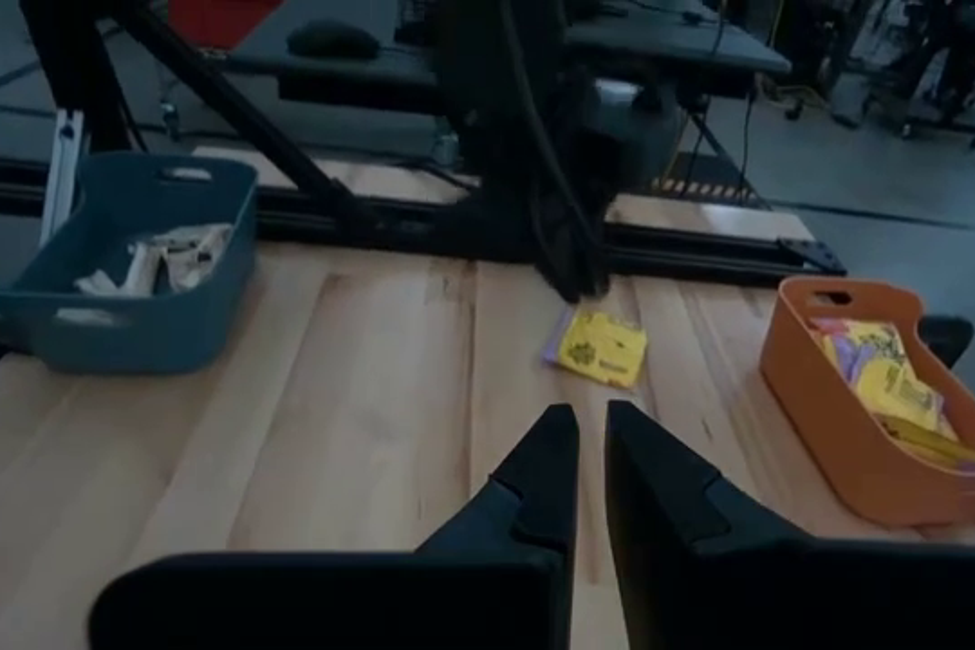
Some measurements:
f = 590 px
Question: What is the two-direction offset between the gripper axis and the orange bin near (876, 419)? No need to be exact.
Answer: right by 22 cm; down by 13 cm

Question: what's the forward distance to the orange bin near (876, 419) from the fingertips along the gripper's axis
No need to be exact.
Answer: roughly 23 cm

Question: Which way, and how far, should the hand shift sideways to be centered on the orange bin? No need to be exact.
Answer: right by 22 cm

